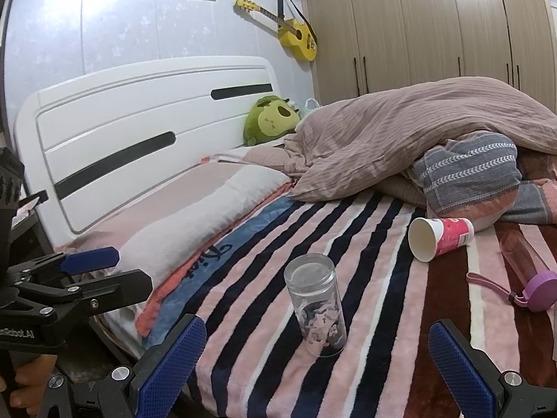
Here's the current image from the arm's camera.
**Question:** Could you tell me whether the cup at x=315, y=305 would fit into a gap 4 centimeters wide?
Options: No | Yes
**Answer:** No

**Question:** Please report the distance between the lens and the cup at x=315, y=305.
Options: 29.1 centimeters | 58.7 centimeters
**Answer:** 29.1 centimeters

